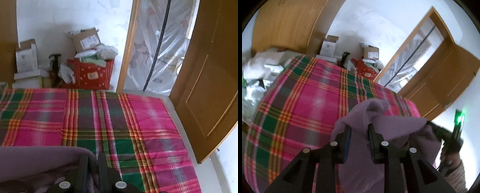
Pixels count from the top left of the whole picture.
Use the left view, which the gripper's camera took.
Estimate the distance from the camera to pixel column 94, row 119. Measure in inches.
12.4 inches
Need depth of pixel column 165, row 140 from the camera. Measure in inches.
12.2 inches
Give me the range from the camera to the red basket at column 92, row 74. Measure in inches.
39.3 inches
Tell me the distance from the camera to pixel column 198, row 76. Measure in inches.
53.0 inches
Compared with pixel column 29, row 28, is pixel column 134, row 93 farther from the camera? Yes or no?
yes
how far is it pixel column 198, row 76 to the red basket at column 92, row 74
Measure in inches.
43.6 inches
Pixel column 30, row 42 vs pixel column 189, row 49, which is nearer the lens?
pixel column 30, row 42
